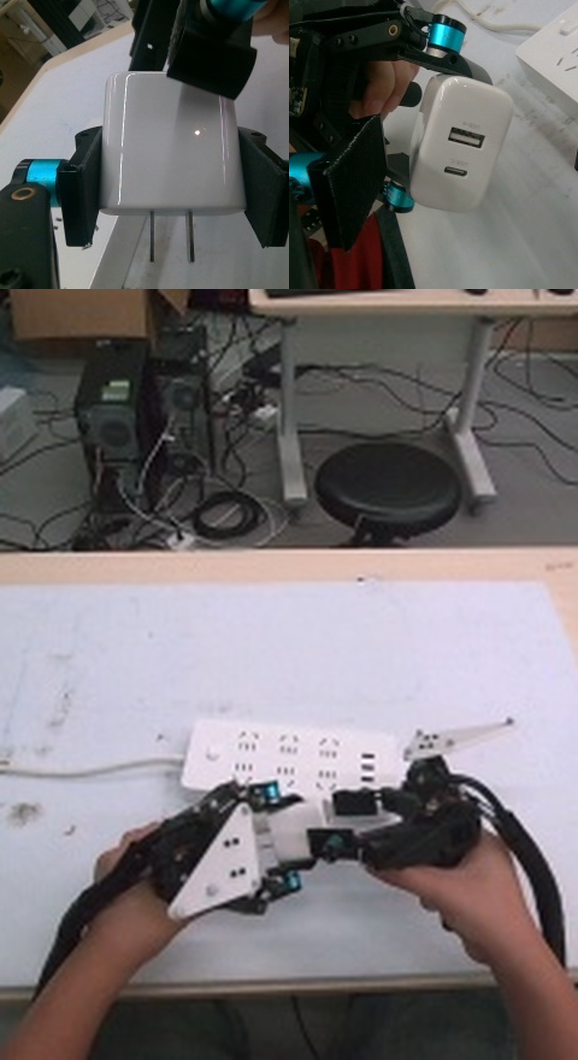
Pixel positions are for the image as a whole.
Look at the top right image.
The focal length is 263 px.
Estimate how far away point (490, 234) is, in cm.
17.7
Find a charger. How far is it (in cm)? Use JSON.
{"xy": [461, 144], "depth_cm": 9.6}
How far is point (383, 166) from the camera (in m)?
0.12
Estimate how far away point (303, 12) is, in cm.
14.7
